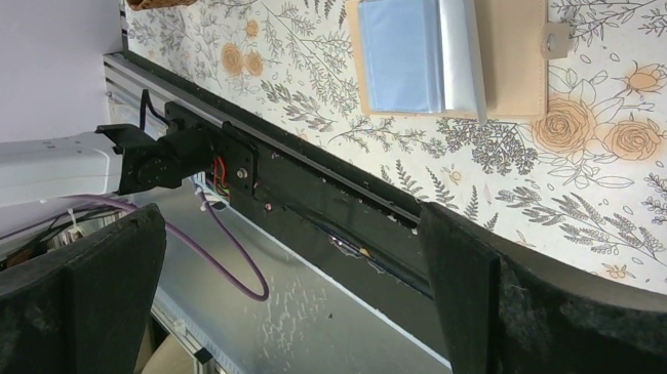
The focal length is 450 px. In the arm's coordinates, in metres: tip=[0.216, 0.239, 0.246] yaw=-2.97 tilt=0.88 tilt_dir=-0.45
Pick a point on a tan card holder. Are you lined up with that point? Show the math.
Tan card holder: pixel (524, 42)
Going straight down, the gripper lands at: (533, 84)
Gap right in the picture ≈ -0.010 m
Gap up in the picture ≈ 0.027 m
Picture right, in the arm's axes = (cos(yaw), sin(yaw)) = (cos(-2.97), sin(-2.97)) = (-0.985, -0.171)
Picture up, in the arm's axes = (-sin(yaw), cos(yaw)) = (0.171, -0.985)
Move = gap right × picture right + gap up × picture up = -0.010 × (-0.985, -0.171) + 0.027 × (0.171, -0.985) = (0.014, -0.025) m
Goal = tip + move = (0.216, 0.239) + (0.014, -0.025) = (0.230, 0.214) m
Distance to move = √(0.014² + (-0.025)²) = 0.029 m
Lined up (within 0.02 m)? 0.029 ≥ 0.02, so no
